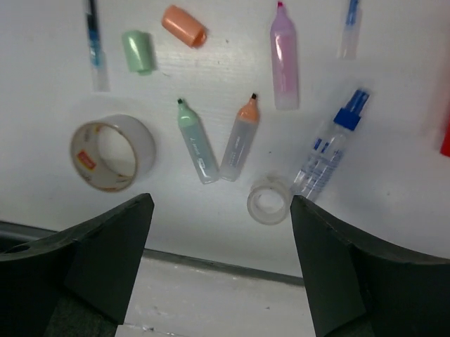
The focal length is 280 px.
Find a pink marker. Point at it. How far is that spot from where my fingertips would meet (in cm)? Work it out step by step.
Where the fingertips would meet: pixel (220, 201), depth ≈ 14.9 cm
Pink marker: pixel (283, 36), depth ≈ 27.3 cm
Ahead = object depth - fingertip depth = 27.3 - 14.9 = 12.4 cm
Right of the fingertips ≈ 5.8 cm
Down from the fingertips ≈ -14.8 cm
Distance = √(ahead² + right² + down²) = √(12.4² + 5.8² + (-14.8)²) = 20.2 cm
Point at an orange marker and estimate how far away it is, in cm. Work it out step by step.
Location: (247, 119)
Opposite edges: (227, 179), (255, 94)
Apparent size = √((255 - 227)² + (179 - 94)²) = 89 px
Physical size ≈ 10.5 cm
Depth = focal length · physical size / apparent size = 280 · 10.5 / 89 = 33.0 cm
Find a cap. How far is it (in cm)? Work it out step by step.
Location: (347, 117)
Opposite edges: (343, 125), (363, 90)
Apparent size = √((363 - 343)² + (125 - 90)²) = 40 px
Physical size ≈ 3.8 cm
Depth = focal length · physical size / apparent size = 280 · 3.8 / 40 = 26.6 cm
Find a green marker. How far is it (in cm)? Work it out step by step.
Location: (190, 124)
Opposite edges: (180, 99), (212, 181)
Apparent size = √((212 - 180)² + (181 - 99)²) = 88 px
Physical size ≈ 10.4 cm
Depth = focal length · physical size / apparent size = 280 · 10.4 / 88 = 33.1 cm
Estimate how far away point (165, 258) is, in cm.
38.9
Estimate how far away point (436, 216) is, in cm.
31.0
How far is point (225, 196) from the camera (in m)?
0.345
